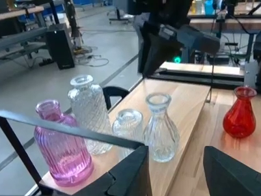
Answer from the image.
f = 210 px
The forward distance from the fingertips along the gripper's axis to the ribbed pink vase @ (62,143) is 16.7 centimetres.
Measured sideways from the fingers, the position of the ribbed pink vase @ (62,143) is 14.8 centimetres left.
